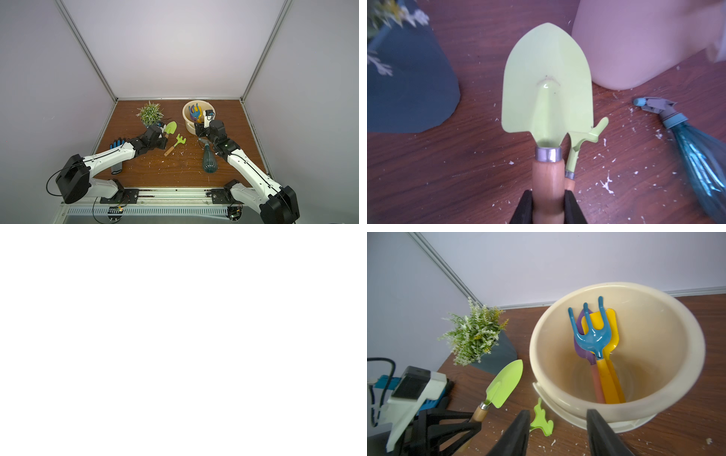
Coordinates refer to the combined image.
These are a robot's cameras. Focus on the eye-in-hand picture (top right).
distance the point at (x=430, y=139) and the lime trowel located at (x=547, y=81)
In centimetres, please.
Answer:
18.7
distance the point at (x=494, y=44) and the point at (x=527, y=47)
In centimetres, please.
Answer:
16.5
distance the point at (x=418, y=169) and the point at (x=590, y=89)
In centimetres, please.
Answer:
23.0
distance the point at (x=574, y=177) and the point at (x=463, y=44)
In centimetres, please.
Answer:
28.1
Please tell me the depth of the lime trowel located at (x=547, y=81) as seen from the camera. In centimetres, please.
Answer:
10.1
